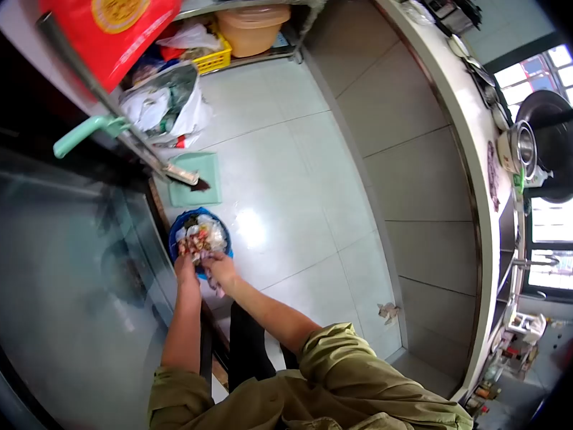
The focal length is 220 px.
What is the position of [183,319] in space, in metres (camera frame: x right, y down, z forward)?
(-0.189, 0.199, 0.349)

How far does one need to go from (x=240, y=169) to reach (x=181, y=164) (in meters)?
0.298

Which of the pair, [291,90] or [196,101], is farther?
[291,90]

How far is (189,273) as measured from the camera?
431mm

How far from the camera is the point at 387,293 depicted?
52.46 inches

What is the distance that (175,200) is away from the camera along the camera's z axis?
947 millimetres

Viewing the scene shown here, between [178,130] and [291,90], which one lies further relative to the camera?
[291,90]

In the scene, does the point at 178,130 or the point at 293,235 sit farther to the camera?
the point at 293,235

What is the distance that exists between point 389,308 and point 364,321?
0.196 m

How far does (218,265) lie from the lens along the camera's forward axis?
440mm

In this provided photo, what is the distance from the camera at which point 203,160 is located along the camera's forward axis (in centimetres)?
99.8

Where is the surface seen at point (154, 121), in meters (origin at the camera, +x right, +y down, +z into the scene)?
(-0.558, -0.400, 0.754)

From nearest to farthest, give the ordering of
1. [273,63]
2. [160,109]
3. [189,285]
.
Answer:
[189,285] < [160,109] < [273,63]

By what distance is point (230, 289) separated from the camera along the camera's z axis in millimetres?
410

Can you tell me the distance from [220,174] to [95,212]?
2.056ft

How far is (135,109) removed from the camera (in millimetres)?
669

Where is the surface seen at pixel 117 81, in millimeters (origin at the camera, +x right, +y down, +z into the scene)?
(-448, -358, 377)

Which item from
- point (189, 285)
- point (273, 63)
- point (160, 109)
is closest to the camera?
point (189, 285)

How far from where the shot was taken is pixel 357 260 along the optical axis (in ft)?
4.116

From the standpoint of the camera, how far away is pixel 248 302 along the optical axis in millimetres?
385

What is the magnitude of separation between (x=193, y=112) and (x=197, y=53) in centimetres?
34.7

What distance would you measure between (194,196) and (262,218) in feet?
1.164

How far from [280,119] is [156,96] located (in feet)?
2.092
